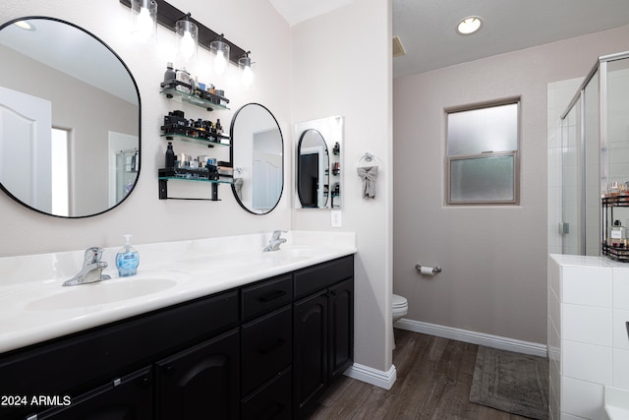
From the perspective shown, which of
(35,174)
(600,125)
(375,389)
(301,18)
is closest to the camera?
(35,174)

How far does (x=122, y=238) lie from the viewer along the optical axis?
4.34 ft

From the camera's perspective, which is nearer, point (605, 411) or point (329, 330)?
point (605, 411)

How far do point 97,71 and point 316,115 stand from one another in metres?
1.38

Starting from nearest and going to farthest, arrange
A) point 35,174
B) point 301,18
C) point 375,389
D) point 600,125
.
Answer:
1. point 35,174
2. point 600,125
3. point 375,389
4. point 301,18

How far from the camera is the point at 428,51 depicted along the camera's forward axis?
2.54 meters

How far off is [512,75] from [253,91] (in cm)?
217

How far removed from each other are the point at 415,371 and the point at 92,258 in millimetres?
2140

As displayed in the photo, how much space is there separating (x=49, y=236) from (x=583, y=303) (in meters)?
2.13

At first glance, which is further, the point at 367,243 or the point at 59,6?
the point at 367,243

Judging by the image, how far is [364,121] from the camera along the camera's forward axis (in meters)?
2.06

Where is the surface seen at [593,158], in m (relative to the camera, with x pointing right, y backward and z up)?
(1.69, -1.80, 0.31)

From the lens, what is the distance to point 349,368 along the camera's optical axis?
2055 millimetres

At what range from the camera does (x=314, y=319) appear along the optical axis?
162cm

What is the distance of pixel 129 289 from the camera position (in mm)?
1148

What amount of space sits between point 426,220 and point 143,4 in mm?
2615

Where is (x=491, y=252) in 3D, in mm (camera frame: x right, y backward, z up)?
(1543, -2576, -368)

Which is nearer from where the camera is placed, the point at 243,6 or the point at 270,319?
the point at 270,319

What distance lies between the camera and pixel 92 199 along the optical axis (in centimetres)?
123

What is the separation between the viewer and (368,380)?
6.59 ft

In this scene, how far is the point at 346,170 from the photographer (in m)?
2.14

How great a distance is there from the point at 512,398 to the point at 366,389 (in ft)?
2.95

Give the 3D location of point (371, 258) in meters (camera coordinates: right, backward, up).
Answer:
(0.39, -2.03, -0.33)
